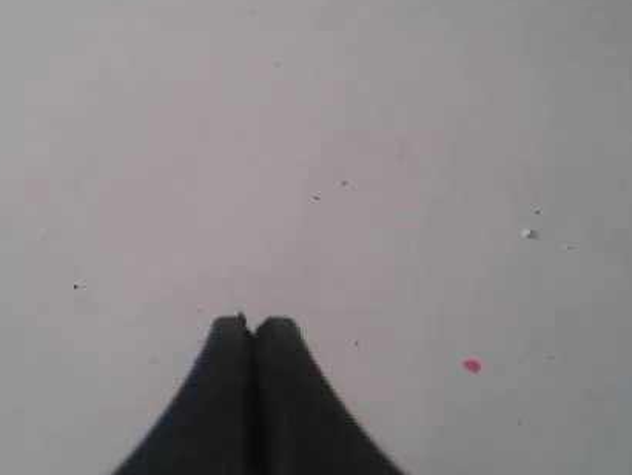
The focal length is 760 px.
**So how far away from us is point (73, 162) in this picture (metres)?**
About 0.337m.

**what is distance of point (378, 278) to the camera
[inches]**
About 11.7in.

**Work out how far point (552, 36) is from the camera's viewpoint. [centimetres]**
About 41.8cm.

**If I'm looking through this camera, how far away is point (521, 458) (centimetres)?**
About 25.3cm.

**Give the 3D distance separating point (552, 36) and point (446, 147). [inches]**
About 4.6in.

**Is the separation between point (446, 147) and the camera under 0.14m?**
Nope.

